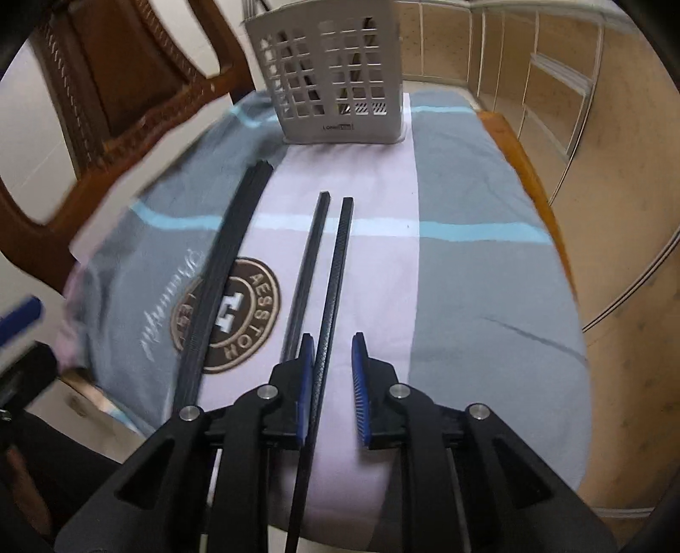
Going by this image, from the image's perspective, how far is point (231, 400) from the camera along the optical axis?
4.61 inches

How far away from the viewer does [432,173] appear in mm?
192

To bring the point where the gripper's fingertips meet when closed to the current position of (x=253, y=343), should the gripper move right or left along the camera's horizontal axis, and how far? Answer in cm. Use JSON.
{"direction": "left", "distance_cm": 4.7}

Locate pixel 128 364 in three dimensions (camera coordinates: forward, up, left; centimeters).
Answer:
(13.6, -6.4, 15.0)

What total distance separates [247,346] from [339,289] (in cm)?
6.0

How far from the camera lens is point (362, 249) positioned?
6.30 inches

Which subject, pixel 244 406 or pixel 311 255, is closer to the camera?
pixel 244 406

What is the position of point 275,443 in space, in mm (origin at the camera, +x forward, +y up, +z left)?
(63, -49, 18)

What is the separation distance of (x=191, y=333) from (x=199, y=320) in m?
0.01

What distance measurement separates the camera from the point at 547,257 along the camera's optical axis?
0.407 feet

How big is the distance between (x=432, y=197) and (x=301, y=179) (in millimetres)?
112

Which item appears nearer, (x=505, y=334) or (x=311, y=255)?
(x=505, y=334)

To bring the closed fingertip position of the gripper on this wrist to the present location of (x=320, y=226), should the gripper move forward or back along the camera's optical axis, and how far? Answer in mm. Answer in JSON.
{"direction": "forward", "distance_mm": 46}

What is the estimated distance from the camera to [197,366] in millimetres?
131

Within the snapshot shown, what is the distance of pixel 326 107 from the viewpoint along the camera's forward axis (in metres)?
0.22

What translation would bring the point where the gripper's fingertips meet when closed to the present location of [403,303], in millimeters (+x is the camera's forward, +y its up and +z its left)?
(4, 22, -33)

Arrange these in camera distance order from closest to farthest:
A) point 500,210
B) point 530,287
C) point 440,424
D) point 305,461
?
point 440,424, point 305,461, point 530,287, point 500,210

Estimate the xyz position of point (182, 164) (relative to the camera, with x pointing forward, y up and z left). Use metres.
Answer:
(0.265, 0.139, 0.194)

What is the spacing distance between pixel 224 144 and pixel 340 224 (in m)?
0.24

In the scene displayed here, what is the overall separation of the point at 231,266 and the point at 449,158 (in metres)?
0.20

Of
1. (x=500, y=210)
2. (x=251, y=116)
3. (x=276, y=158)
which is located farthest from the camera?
(x=251, y=116)

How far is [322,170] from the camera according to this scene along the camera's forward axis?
21.9cm

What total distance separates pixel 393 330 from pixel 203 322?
114mm

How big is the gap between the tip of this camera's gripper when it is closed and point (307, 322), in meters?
0.02

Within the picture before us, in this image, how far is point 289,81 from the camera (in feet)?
0.66

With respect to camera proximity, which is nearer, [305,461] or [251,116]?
[305,461]

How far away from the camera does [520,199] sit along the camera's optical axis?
158mm
